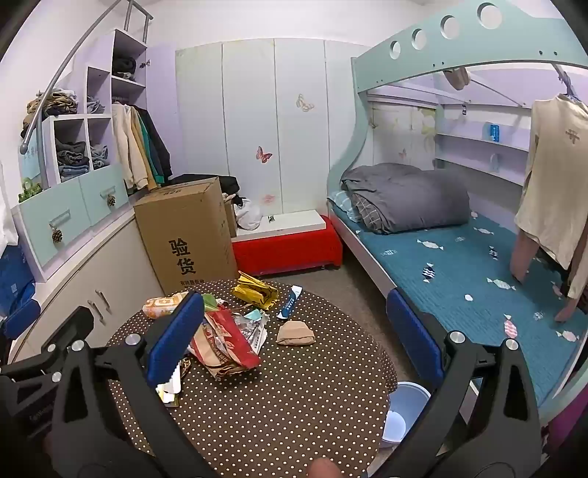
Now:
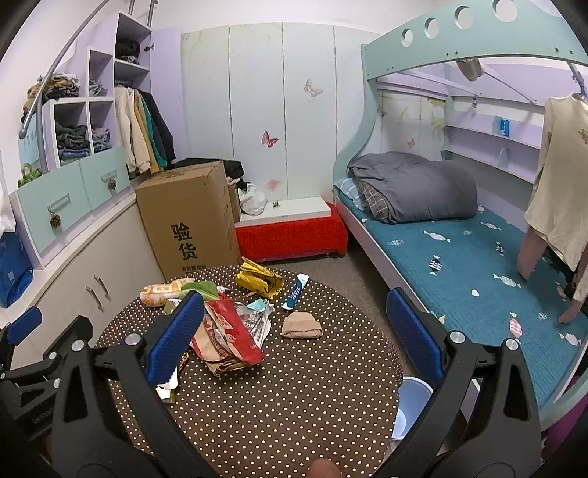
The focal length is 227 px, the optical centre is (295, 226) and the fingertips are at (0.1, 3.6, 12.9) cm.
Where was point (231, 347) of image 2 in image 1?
[230, 353]
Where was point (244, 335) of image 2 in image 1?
[242, 342]
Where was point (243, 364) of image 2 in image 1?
[241, 369]
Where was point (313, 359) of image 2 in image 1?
[307, 363]
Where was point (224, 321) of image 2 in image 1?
[223, 330]
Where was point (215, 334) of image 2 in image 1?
[215, 341]
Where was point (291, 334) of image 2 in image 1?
[286, 341]
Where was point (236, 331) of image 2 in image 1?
[234, 338]
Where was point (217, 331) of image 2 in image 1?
[217, 339]
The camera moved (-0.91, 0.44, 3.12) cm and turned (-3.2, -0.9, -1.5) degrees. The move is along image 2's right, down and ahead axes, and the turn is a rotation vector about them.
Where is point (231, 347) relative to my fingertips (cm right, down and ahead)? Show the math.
Match in image 1: (230, 353)
Lens distortion: too large to triangulate
Depth ≈ 25.0 cm
Right of the camera ≈ -8.2 cm
Down from the camera ≈ 15.4 cm
Offset = (right, down, depth) − fingertips = (-8.2, 15.4, 25.0) − (0.1, 3.6, 12.9) = (-8.3, 11.8, 12.1) cm
Between the fingers? no
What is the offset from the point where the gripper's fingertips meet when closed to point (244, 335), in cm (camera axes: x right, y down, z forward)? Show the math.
Match in image 1: (242, 342)
Lens distortion: too large to triangulate
Depth ≈ 28.5 cm
Right of the camera ≈ -7.2 cm
Down from the camera ≈ 15.2 cm
Offset = (right, down, depth) − fingertips = (-7.2, 15.2, 28.5) − (0.1, 3.6, 12.9) = (-7.3, 11.6, 15.6) cm
Between the fingers? no
